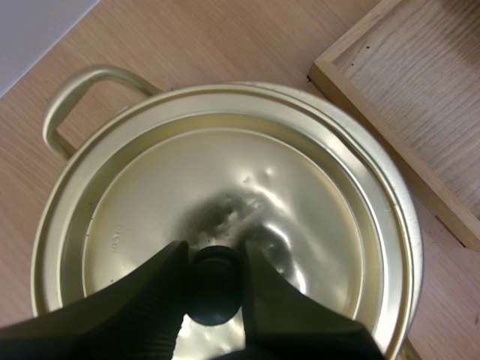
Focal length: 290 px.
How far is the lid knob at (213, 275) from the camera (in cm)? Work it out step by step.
Actual span ≈ 3.0 cm
Edge pixels: (213, 246), (213, 325)
Apparent span = 325 − 246 = 79 px
Depth = focal length × actual span / apparent span = 290 × 3.0 / 79 = 11.0 cm
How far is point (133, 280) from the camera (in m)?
0.09
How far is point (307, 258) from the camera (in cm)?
13.4
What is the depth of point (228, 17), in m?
0.21
